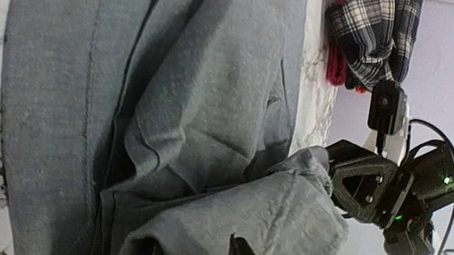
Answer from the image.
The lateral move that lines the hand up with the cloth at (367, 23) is 24.2 centimetres to the right.
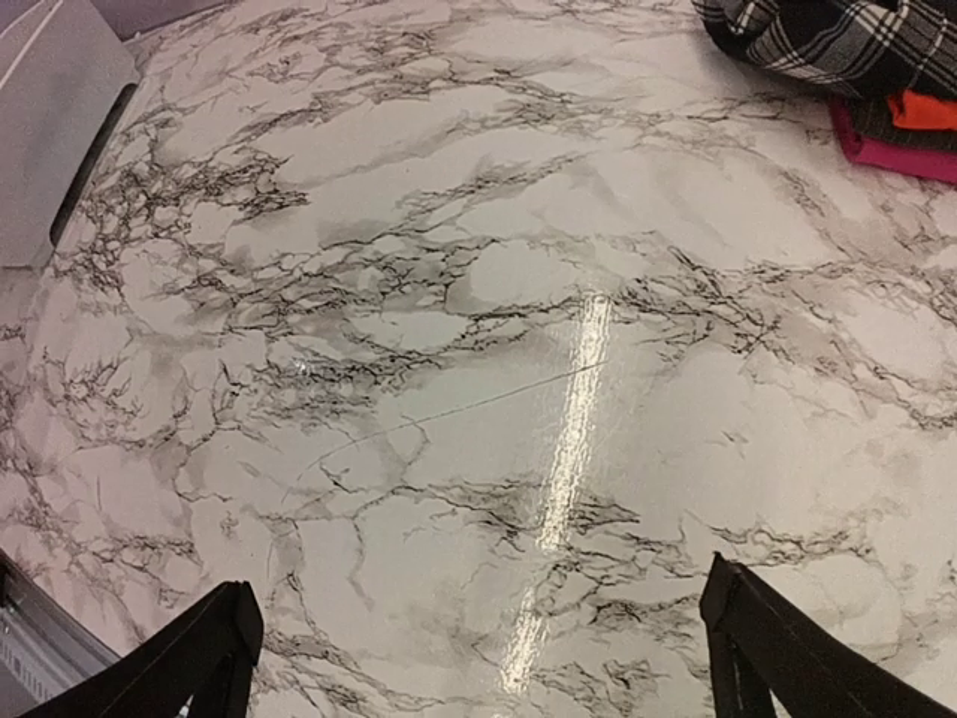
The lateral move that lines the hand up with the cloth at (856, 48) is 20.8 centimetres to the right.
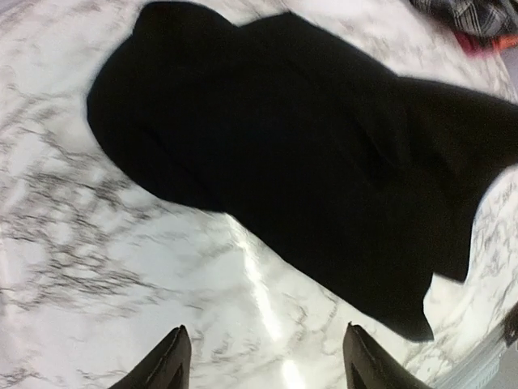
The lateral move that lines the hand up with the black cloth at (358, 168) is 9.1 centimetres to the right.
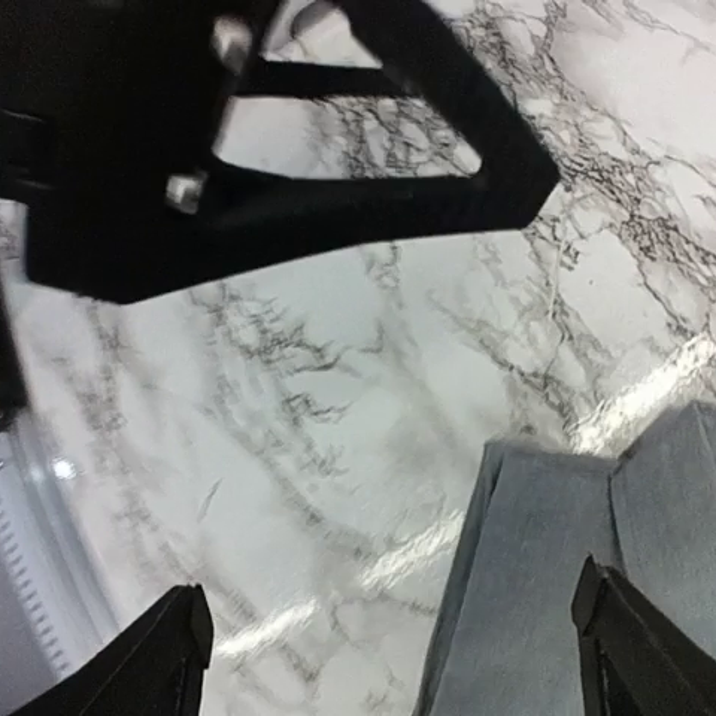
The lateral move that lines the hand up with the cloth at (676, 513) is 12.1 centimetres to the right.
